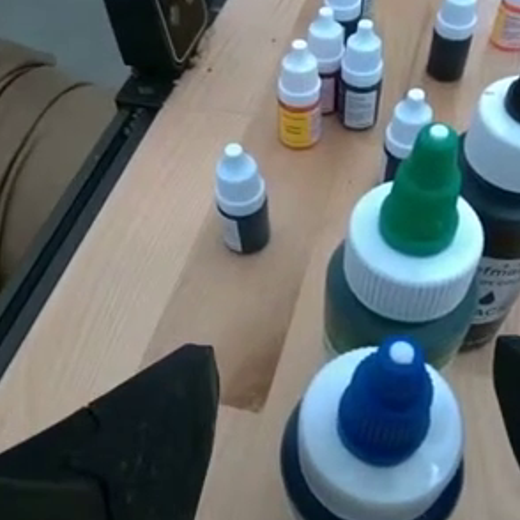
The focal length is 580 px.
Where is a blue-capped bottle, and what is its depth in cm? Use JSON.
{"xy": [374, 430], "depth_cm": 8.8}
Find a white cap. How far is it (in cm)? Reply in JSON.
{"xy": [400, 126], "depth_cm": 21.5}
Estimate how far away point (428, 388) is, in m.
0.086
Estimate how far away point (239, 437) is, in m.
0.186
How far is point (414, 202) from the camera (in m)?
0.102
